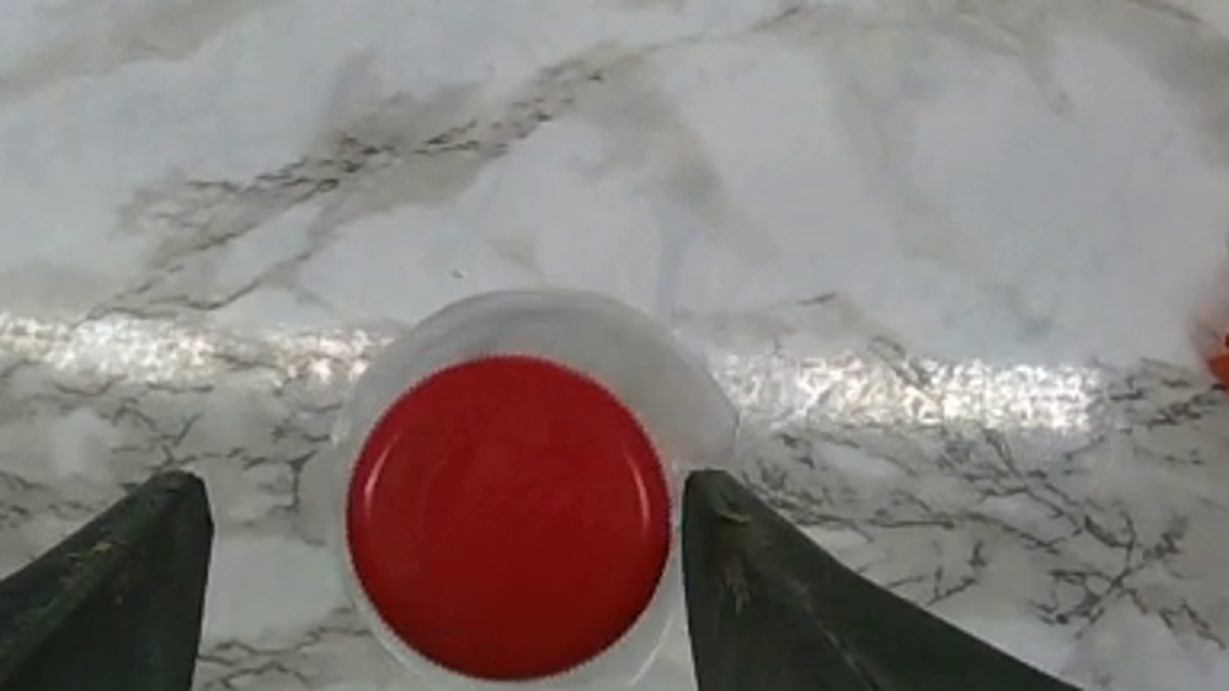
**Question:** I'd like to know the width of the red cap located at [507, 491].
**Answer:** 3.2 centimetres, roughly.

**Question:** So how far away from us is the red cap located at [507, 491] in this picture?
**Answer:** Depth: 12.6 centimetres.

